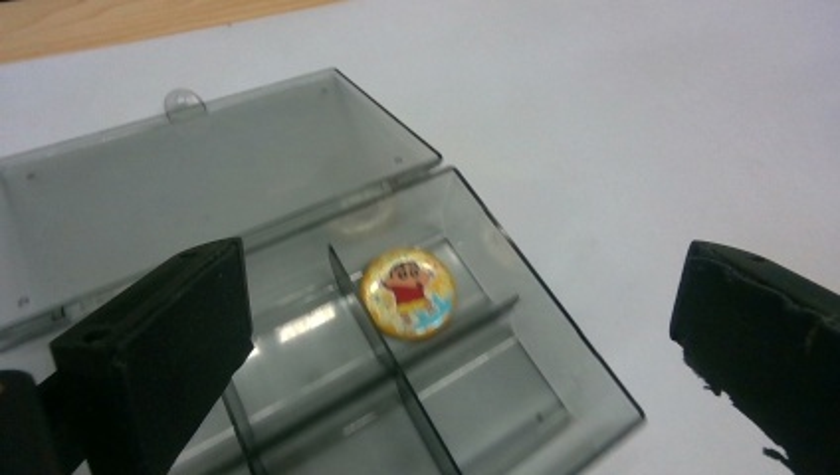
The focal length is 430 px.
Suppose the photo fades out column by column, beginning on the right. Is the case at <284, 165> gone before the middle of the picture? no
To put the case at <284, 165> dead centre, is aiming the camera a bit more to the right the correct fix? no
